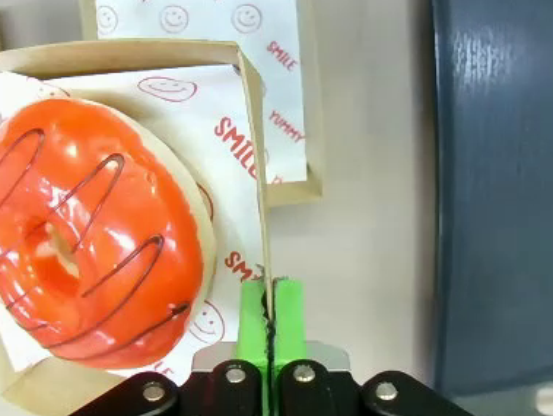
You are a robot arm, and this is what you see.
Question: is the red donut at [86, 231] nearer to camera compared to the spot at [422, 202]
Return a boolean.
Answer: True

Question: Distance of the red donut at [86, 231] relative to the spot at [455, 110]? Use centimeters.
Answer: Approx. 25.3 centimetres.

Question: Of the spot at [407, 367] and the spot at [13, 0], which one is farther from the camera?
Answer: The spot at [407, 367].

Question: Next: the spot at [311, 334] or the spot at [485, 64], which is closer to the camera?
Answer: The spot at [485, 64].

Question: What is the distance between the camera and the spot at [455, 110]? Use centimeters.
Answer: Approx. 31.4 centimetres.

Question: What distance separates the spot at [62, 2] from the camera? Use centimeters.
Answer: Approx. 30.3 centimetres.

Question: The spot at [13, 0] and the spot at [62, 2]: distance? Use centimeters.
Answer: Approx. 3.7 centimetres.

